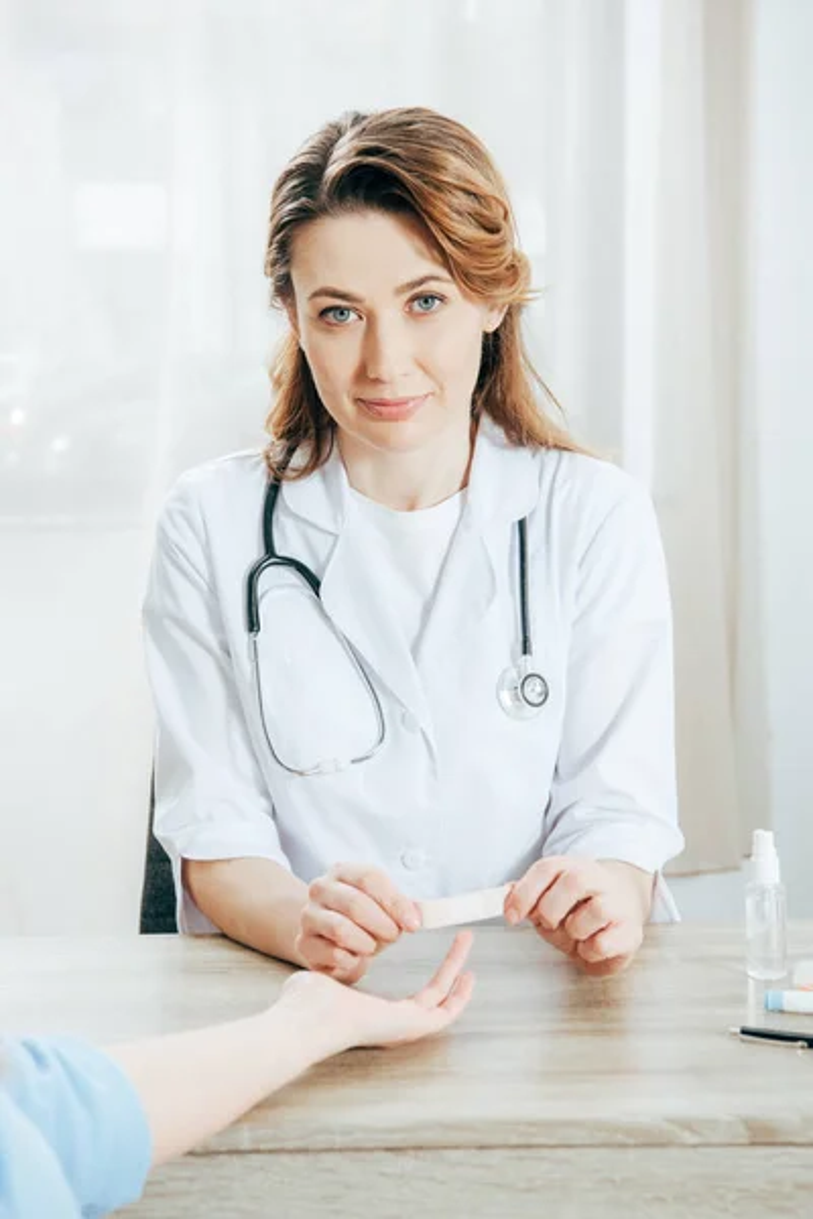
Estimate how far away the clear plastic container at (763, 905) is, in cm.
135.5
